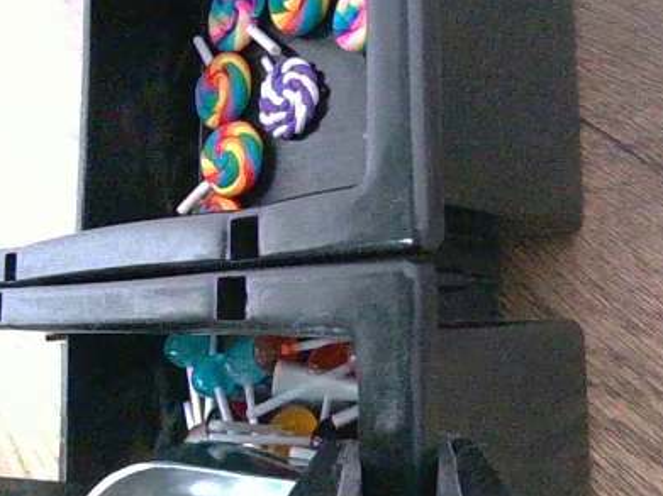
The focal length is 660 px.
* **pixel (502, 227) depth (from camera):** 12cm
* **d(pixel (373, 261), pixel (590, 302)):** 8cm
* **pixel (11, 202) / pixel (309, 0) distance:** 24cm
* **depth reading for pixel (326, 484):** 8cm
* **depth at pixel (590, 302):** 14cm
